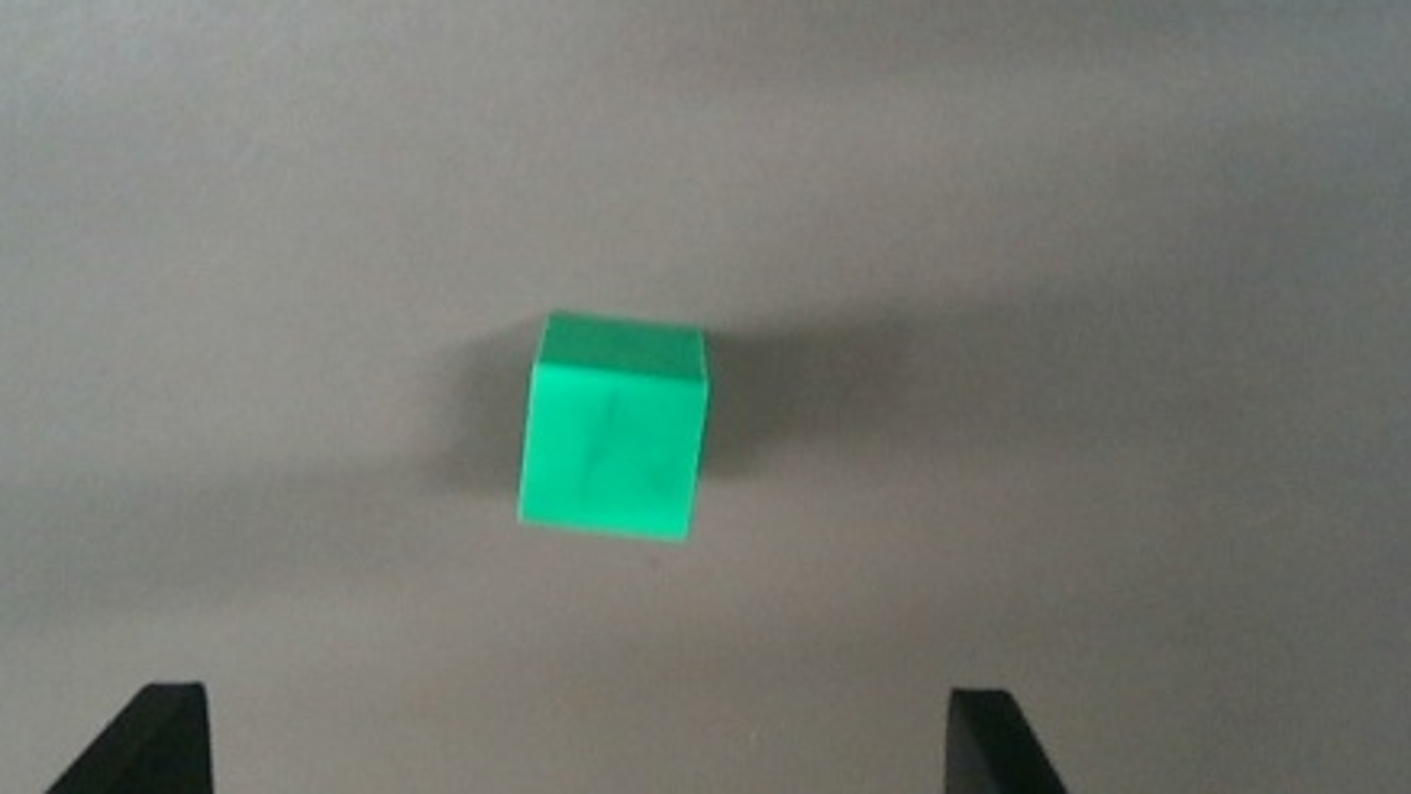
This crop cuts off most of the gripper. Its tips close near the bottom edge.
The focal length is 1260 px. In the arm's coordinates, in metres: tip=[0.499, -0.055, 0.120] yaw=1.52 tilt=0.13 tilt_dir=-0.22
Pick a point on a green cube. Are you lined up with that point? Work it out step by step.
Green cube: pixel (618, 401)
Where the gripper would land: (614, 523)
Gap right in the image ≈ 0.001 m
Gap up in the image ≈ 0.025 m
Image right, in the arm's axes = (cos(yaw), sin(yaw)) = (cos(1.52), sin(1.52)) = (0.051, 0.999)
Image up, in the arm's axes = (-sin(yaw), cos(yaw)) = (-0.999, 0.051)
Move = gap right × image right + gap up × image up = 0.001 × (0.051, 0.999) + 0.025 × (-0.999, 0.051) = (-0.025, 0.002) m
Target = tip + move = (0.499, -0.055) + (-0.025, 0.002) = (0.474, -0.053) m
Length of the move = √((-0.025)² + 0.002²) = 0.025 m
Lined up (within 0.02 m)? 0.025 ≥ 0.02, so no
